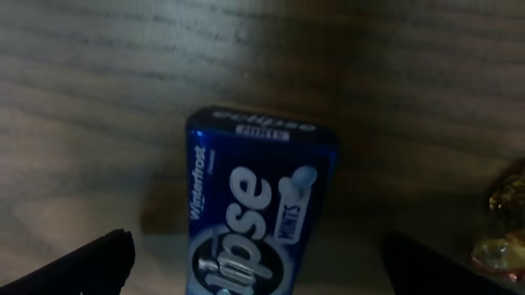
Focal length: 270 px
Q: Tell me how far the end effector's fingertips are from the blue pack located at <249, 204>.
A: Roughly 0.028 meters
